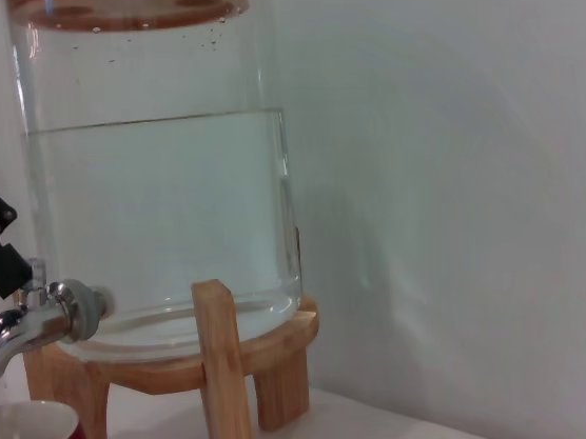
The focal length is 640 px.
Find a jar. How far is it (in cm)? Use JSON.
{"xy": [140, 33], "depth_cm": 32.2}
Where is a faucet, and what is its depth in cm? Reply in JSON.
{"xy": [63, 312], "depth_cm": 32.5}
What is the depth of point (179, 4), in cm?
32.7
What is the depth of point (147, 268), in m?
0.334
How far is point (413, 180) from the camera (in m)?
0.438
